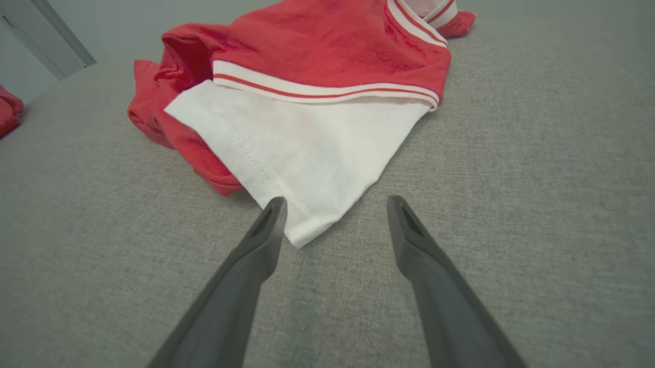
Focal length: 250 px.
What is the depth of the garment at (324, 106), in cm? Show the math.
Actual span ≈ 14.5 cm
Edges: (220, 25), (390, 157)
Span in the image = √((390 - 220)² + (157 - 25)²) = 215 px
Distance = focal length · actual span / span in the image = 250 · 14.5 / 215 = 16.9 cm
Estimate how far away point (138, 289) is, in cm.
13.6
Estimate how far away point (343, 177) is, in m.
0.14
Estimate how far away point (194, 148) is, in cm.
15.6
